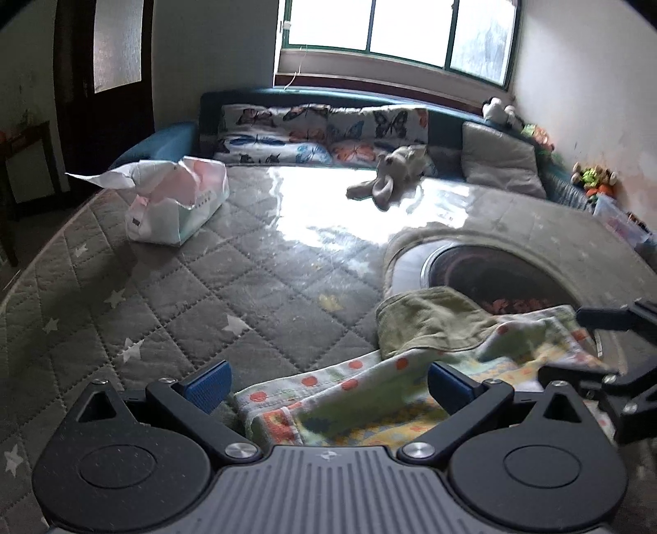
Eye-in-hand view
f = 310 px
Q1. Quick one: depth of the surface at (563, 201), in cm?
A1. Approx. 152.9 centimeters.

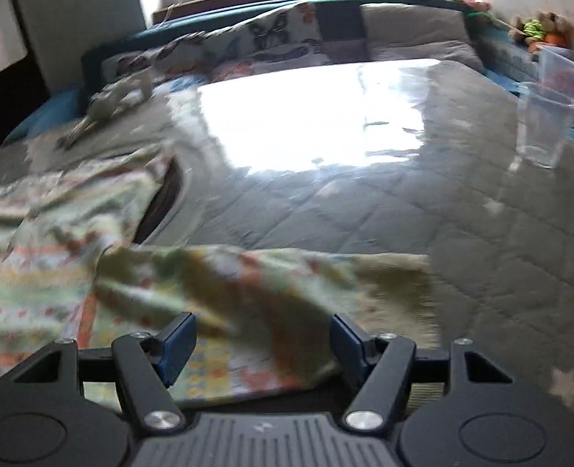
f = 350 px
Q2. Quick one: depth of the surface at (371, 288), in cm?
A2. Approx. 20.8 centimeters.

